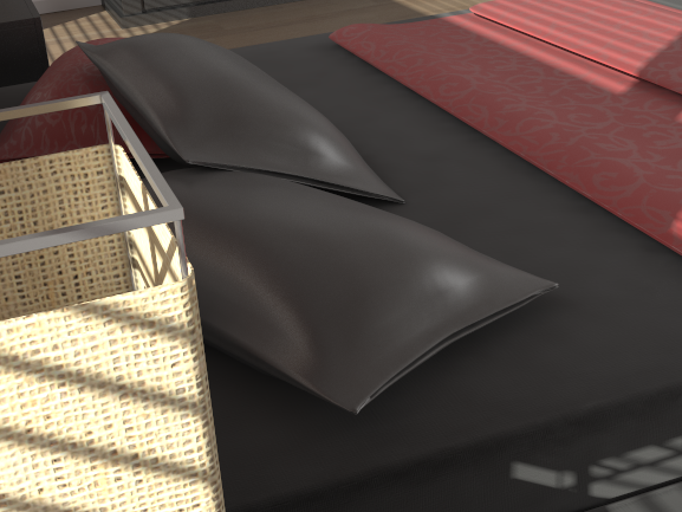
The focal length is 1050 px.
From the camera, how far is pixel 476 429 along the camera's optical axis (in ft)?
3.97

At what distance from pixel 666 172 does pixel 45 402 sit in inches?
59.3

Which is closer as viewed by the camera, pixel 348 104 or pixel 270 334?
pixel 270 334

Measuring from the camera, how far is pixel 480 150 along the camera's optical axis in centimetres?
199

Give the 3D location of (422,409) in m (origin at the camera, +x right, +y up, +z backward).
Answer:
(0.09, -0.18, -1.25)

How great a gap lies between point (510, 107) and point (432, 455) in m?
1.06

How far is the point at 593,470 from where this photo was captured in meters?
1.25

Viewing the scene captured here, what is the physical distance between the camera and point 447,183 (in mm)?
1853

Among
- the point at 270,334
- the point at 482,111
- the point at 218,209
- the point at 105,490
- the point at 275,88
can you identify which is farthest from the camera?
the point at 482,111

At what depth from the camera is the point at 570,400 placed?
1.25m

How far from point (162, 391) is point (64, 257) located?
7.1 inches

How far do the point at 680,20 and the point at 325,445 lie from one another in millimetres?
1745

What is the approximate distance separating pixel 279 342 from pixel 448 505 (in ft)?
0.87

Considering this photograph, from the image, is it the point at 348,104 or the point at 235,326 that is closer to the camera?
the point at 235,326

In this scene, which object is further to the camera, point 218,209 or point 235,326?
point 218,209

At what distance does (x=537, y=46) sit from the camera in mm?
2501

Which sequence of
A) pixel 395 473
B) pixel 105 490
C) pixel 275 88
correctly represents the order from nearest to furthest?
1. pixel 105 490
2. pixel 395 473
3. pixel 275 88

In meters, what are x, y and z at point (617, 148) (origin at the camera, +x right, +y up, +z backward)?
(0.48, 0.19, -1.86)

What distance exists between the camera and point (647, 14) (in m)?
2.60

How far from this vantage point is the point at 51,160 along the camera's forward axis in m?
0.55

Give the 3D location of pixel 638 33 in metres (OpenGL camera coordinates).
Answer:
(0.69, 0.52, -2.46)

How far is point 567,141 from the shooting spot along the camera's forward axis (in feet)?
6.21

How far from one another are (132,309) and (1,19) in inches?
103
